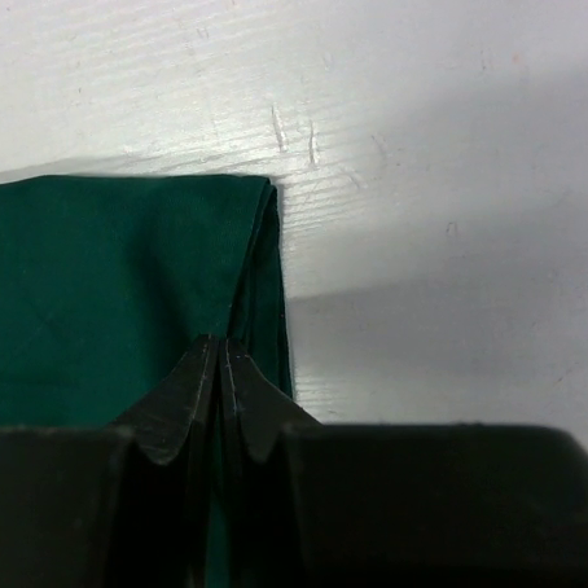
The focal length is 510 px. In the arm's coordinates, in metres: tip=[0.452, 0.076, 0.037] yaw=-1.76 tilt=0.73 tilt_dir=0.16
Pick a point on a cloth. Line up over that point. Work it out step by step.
Cloth: pixel (3, 292)
Going straight down, the gripper lands at: (223, 325)
Error right in the image ≈ -0.084 m
Error up in the image ≈ 0.005 m
Image right, in the arm's axes = (cos(yaw), sin(yaw)) = (cos(-1.76), sin(-1.76)) = (-0.188, -0.982)
Image up, in the arm's axes = (-sin(yaw), cos(yaw)) = (0.982, -0.188)
Move = error right * image right + error up * image up = -0.084 * (-0.188, -0.982) + 0.005 * (0.982, -0.188) = (0.021, 0.082) m
Target = tip + move = (0.452, 0.076) + (0.021, 0.082) = (0.473, 0.158) m
Distance to move = sqrt(0.021^2 + 0.082^2) = 0.085 m
Lined up before the move (within 0.02 m)? 0.085 >= 0.02, so no
